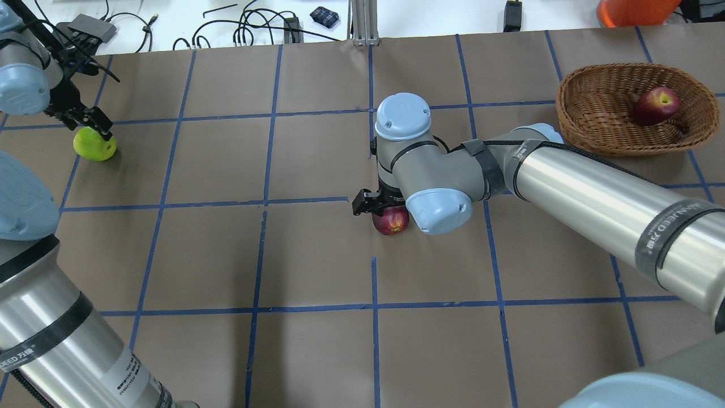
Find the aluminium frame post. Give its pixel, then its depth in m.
(362, 22), 0.999 m
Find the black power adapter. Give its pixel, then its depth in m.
(512, 11), 1.172 m
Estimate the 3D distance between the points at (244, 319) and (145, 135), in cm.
54.4
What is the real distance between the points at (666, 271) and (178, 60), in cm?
117.2
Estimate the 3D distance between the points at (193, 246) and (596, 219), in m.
0.77
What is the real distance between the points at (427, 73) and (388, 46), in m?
0.14
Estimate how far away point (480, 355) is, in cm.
74.0
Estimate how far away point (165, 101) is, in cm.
103.4
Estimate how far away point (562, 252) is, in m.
0.81
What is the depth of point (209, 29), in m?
1.24
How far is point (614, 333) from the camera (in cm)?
74.2
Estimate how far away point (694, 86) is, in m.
0.89
